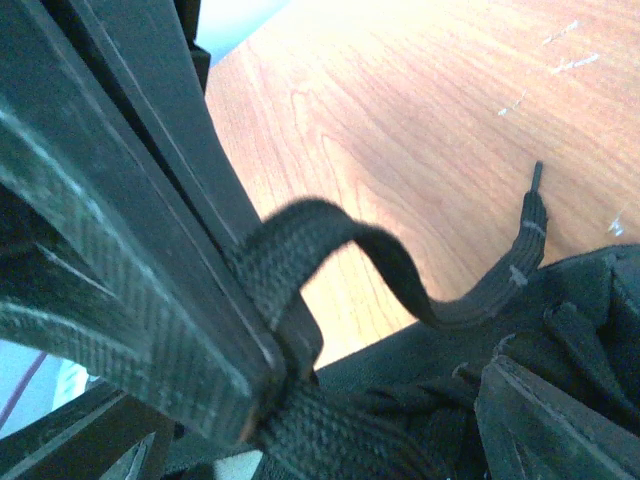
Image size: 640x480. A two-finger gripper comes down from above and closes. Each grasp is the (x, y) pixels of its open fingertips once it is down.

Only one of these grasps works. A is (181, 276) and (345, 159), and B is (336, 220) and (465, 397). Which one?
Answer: B

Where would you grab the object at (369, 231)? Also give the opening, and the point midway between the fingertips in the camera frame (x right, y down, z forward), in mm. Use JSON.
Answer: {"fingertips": [[320, 316], [471, 237]], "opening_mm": 32, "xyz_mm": [13, 7, 72]}

